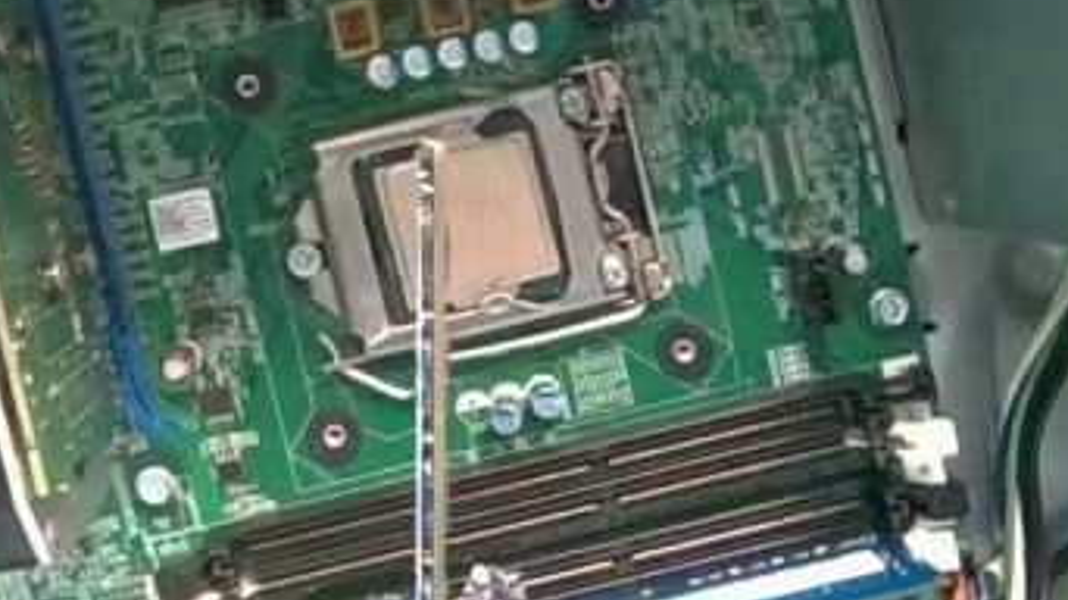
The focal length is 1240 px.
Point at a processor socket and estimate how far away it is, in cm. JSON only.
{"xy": [551, 220], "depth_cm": 25.2}
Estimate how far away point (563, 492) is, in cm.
25.4
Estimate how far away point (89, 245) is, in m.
0.241
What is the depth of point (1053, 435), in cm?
26.8
